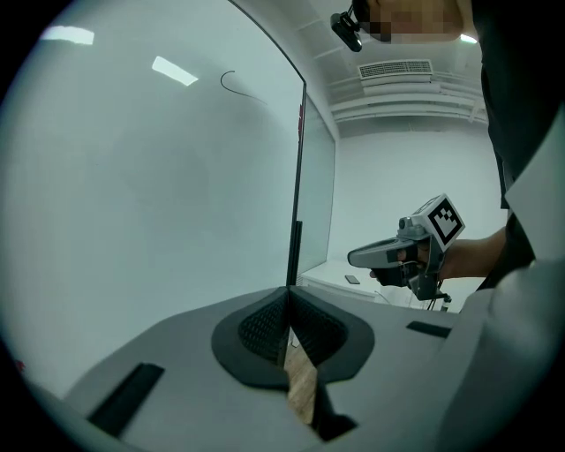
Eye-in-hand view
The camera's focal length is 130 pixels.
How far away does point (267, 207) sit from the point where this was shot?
That's 0.296 metres.
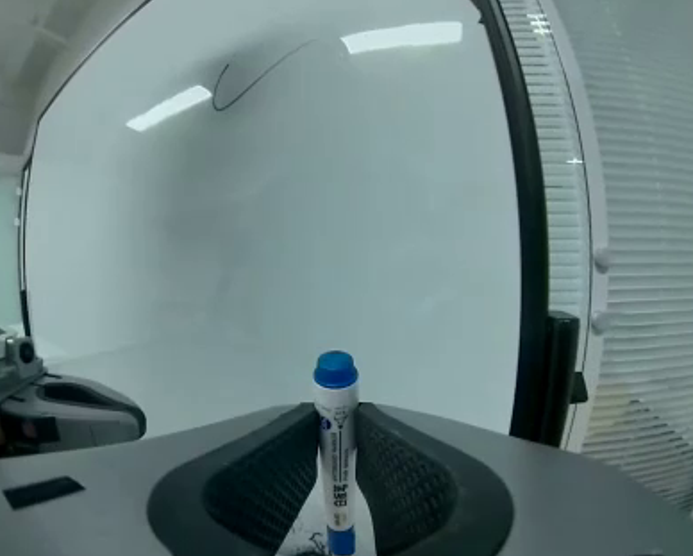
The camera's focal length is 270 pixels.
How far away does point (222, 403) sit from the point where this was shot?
That's 0.273 metres.
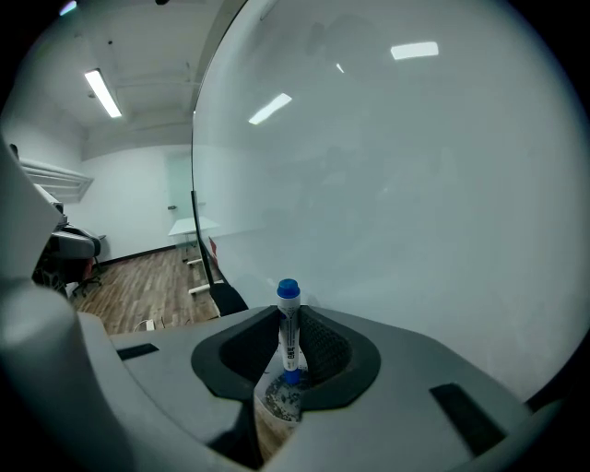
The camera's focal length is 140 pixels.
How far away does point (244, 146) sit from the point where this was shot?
That's 0.157 metres.
